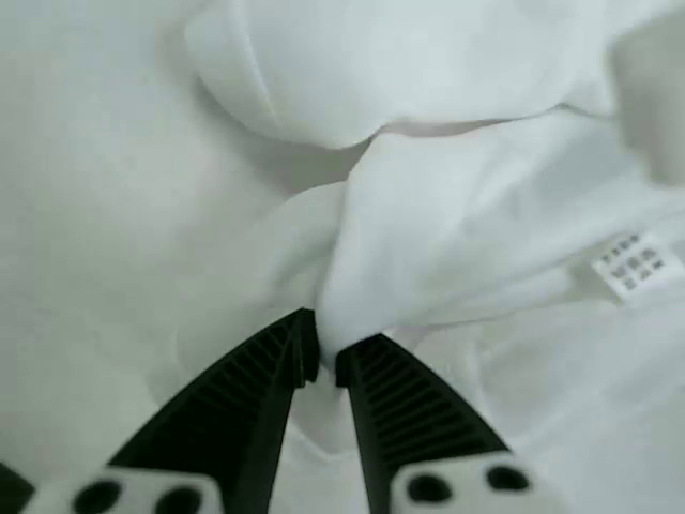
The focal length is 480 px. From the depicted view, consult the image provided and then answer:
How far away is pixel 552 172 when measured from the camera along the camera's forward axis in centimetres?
14.3

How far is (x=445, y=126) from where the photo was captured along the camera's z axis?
141mm

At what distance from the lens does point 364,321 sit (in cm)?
14.4

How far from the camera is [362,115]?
0.444 ft

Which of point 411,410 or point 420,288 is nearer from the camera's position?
point 411,410

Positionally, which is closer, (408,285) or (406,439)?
(406,439)

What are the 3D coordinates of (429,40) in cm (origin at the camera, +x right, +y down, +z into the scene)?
(2.4, -5.9, 13.1)

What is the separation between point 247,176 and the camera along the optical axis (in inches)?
6.11

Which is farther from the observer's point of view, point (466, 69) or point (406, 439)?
point (466, 69)

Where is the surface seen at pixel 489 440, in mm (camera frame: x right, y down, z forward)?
(26, 32, 85)

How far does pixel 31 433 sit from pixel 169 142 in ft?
0.447

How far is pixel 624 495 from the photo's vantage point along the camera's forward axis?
0.616ft

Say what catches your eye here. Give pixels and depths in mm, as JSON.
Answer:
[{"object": "shirt", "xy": [450, 214], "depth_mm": 144}]

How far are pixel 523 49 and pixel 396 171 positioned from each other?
0.047 meters

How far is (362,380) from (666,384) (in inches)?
4.80

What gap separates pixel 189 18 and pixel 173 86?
0.020 metres

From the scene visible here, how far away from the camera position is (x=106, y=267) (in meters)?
0.170

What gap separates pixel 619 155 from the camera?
141mm
